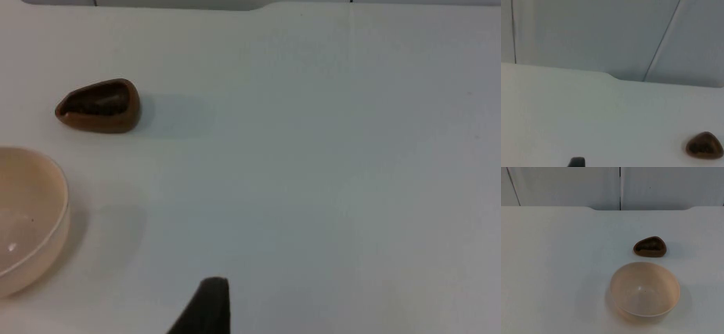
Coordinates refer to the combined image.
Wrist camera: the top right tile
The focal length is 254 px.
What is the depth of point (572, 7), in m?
0.597
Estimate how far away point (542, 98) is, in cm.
66.5
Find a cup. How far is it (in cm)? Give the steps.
Position in the image: (704, 145)
Endpoints: (704, 131), (704, 159)
Size in pixels = 159 − 131 = 28 px
Actual size ≈ 7.1 cm
Distance = focal length × actual size / size in pixels = 254 × 7.1 / 28 = 64.4 cm
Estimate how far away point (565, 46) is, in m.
0.690
